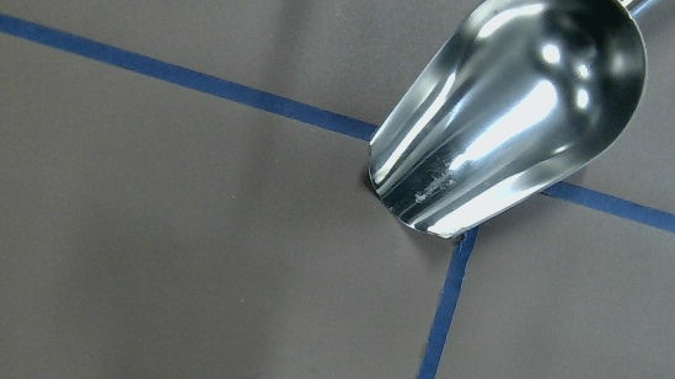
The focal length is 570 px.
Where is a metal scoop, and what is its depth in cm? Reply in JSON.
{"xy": [532, 86], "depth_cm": 30.4}
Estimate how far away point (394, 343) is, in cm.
32.9
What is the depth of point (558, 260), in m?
0.331
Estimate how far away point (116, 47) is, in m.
0.316
